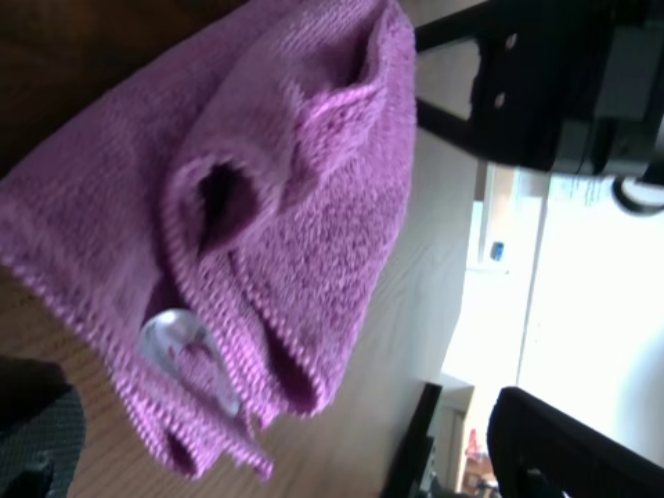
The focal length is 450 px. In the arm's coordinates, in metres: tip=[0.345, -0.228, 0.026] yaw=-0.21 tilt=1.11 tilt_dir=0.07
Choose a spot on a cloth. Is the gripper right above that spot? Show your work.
Cloth: pixel (208, 199)
Spot straight below the gripper: (214, 390)
Gap right in the image ≈ -0.005 m
Gap up in the image ≈ 0.044 m
Image right, in the arm's axes = (cos(yaw), sin(yaw)) = (cos(-0.21), sin(-0.21)) = (0.978, -0.208)
Image up, in the arm's axes = (-sin(yaw), cos(yaw)) = (0.208, 0.978)
Move = gap right · image right + gap up · image up = -0.005 · (0.978, -0.208) + 0.044 · (0.208, 0.978) = (0.004, 0.044) m
Goal = tip + move = (0.345, -0.228) + (0.004, 0.044) = (0.349, -0.184) m
Distance to move = √(0.004² + 0.044²) = 0.044 m
Lined up (within 0.02 m)? 0.044 ≥ 0.02, so no
